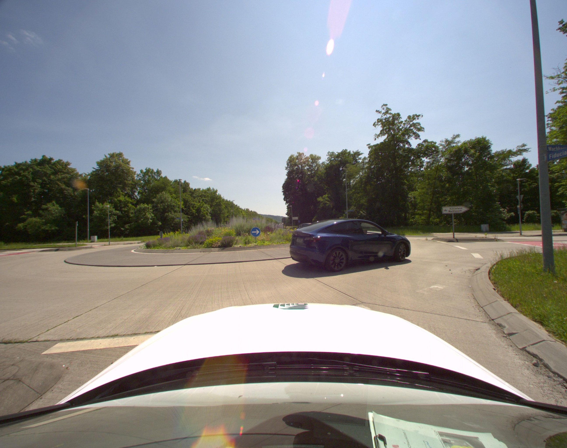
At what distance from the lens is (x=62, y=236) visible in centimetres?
3815

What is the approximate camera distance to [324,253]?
6.28m

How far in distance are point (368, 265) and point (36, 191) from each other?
2338 inches

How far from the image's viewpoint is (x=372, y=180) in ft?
115

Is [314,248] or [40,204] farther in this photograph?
[40,204]

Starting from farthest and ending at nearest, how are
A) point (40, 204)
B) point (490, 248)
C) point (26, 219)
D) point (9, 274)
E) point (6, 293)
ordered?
point (40, 204) → point (26, 219) → point (490, 248) → point (9, 274) → point (6, 293)

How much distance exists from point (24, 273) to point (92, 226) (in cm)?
4019

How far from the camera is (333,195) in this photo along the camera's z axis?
58.7 metres

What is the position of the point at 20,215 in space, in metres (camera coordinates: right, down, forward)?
(-48.26, -1.34, 38.27)

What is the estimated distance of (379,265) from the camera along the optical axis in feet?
23.3

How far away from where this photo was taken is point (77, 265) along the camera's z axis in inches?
356

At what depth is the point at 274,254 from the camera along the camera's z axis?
9457 millimetres

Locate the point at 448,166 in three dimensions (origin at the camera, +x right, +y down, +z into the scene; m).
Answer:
(22.83, -7.81, 30.03)

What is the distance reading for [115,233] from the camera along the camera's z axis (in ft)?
136

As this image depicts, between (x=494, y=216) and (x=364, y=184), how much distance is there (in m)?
16.9

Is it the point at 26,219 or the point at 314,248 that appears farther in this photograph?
the point at 26,219

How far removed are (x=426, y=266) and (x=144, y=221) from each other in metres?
46.2

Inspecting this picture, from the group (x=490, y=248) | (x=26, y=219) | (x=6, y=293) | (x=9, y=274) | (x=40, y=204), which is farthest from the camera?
(x=40, y=204)

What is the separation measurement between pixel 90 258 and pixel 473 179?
39.3 m

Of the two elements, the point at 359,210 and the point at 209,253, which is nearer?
the point at 209,253

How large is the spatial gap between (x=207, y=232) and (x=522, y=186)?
52.3 m

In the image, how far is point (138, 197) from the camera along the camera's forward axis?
4654cm

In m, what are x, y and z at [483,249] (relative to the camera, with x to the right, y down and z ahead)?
(9.75, 1.31, 10.56)
